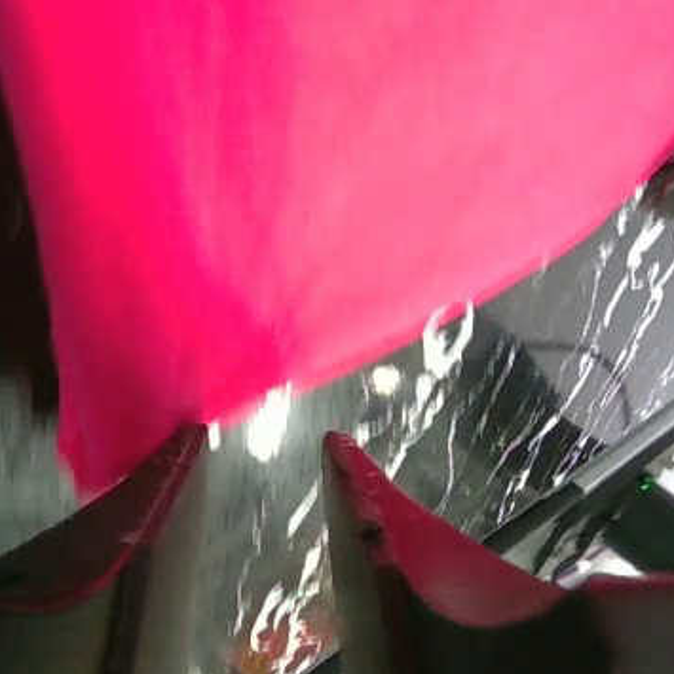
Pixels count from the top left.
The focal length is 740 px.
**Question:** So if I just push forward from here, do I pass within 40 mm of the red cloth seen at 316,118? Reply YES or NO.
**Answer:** NO

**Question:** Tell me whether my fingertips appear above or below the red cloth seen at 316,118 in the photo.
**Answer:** Below.

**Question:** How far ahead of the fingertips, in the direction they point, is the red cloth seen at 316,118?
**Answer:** Roughly 27 mm.

